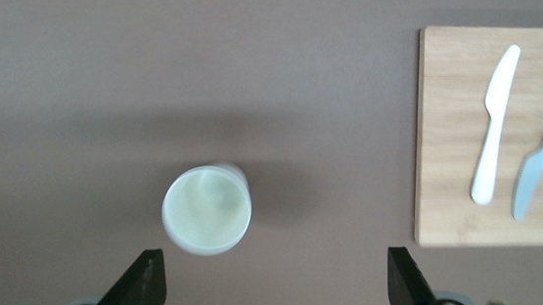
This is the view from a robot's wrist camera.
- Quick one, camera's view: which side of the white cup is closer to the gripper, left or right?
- right
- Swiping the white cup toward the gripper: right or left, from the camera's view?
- right
